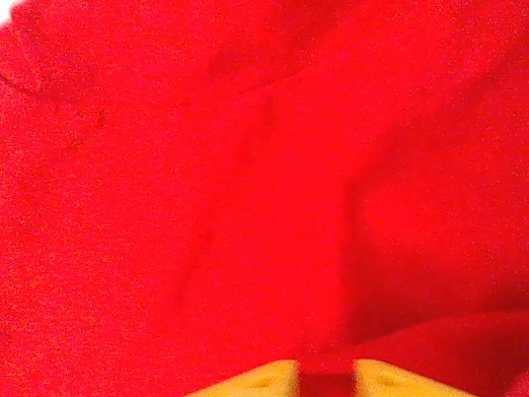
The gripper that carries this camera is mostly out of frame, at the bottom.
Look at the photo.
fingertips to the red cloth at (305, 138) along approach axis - 0.08 m.
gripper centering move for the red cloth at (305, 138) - Left: 0.01 m; up: 0.04 m.
